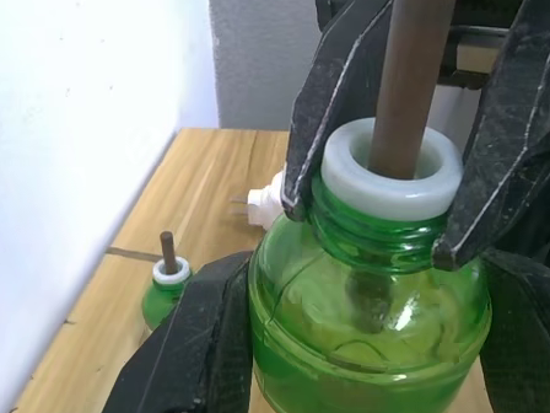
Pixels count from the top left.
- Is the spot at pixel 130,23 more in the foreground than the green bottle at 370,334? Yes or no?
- no
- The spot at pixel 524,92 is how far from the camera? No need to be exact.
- about 7 centimeters
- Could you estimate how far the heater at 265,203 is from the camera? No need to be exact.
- about 39 centimeters
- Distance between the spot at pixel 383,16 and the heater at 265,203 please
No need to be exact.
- about 30 centimeters
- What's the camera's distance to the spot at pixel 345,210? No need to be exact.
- about 7 centimeters
